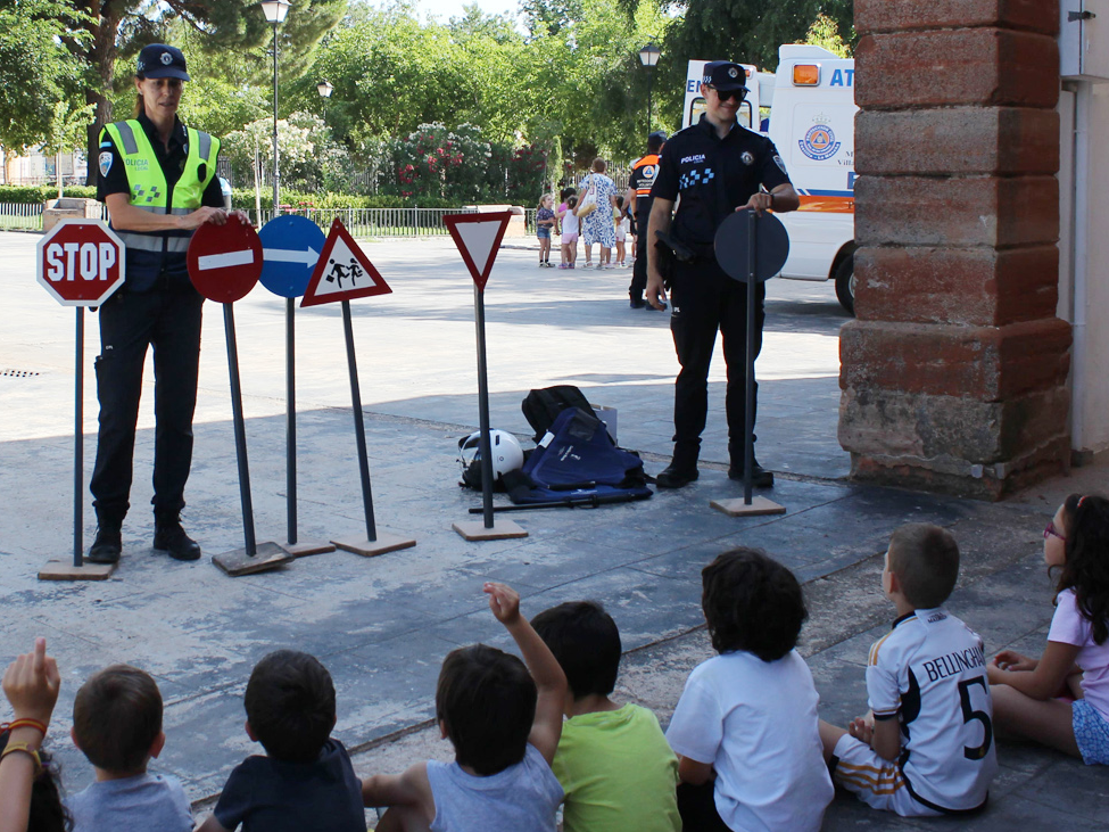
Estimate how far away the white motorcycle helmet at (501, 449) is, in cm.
684.4
